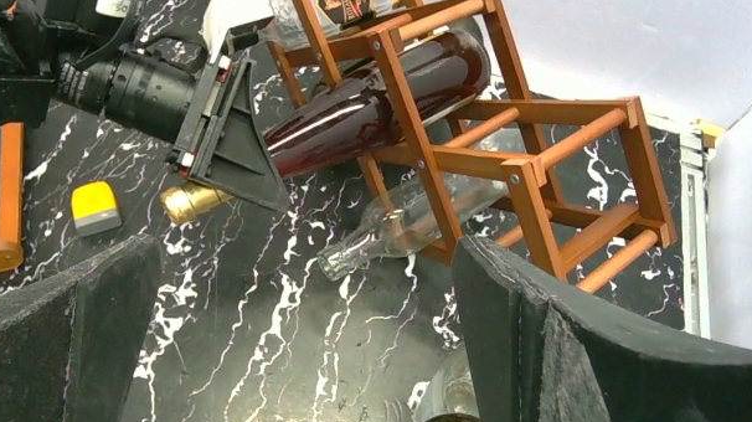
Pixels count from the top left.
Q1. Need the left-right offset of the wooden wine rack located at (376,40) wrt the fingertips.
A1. 43 mm to the right

